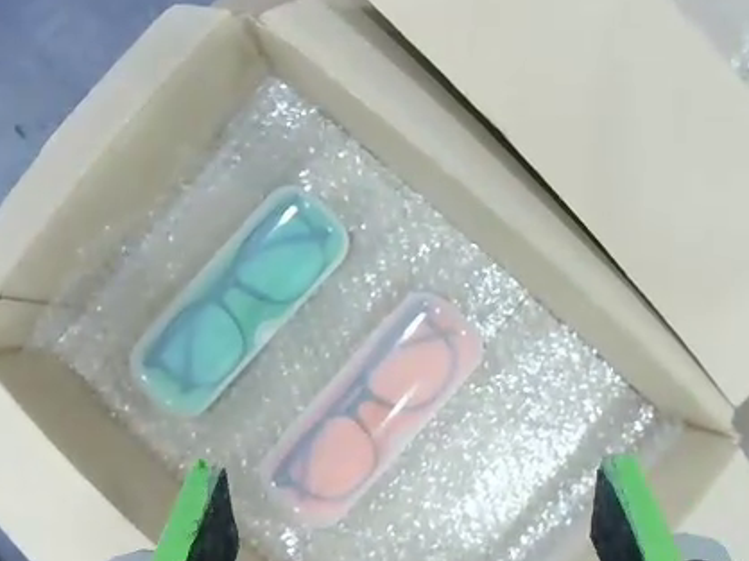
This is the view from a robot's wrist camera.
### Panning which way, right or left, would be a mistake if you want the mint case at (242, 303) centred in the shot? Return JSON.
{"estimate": "right"}

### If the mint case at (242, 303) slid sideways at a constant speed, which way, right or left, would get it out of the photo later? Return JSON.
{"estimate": "right"}

